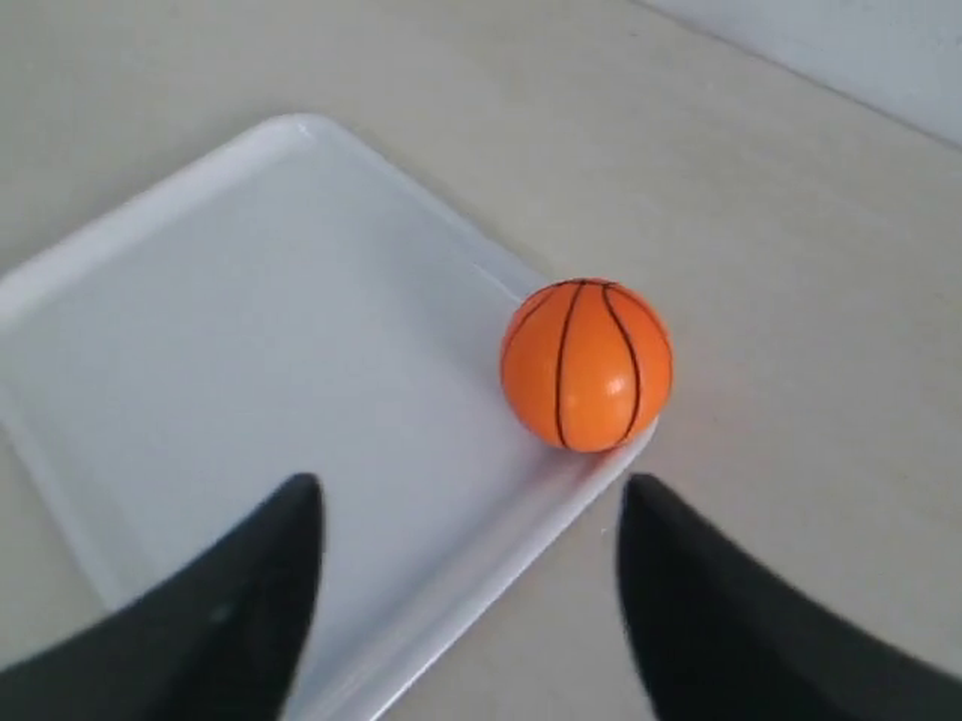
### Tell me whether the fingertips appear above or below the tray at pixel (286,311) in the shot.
In the shot, the fingertips are below the tray at pixel (286,311).

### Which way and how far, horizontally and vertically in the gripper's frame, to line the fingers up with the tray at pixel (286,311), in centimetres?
It's 8.1 cm left and 3.3 cm down in the gripper's frame.

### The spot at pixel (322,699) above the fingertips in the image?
No.

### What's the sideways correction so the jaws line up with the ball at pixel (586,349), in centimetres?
Roughly 3.4 cm right.

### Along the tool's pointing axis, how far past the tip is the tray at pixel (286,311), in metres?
0.204 m forward.

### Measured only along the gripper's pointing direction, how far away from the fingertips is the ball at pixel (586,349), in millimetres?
102 mm more.

